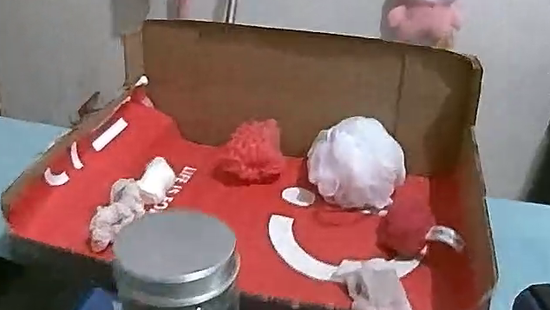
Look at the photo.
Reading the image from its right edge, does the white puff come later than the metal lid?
no
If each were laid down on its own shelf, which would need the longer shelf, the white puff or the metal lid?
the white puff
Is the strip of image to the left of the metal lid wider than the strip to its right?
no
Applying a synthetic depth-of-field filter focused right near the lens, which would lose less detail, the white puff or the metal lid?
the metal lid
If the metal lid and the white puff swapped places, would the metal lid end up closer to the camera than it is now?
no
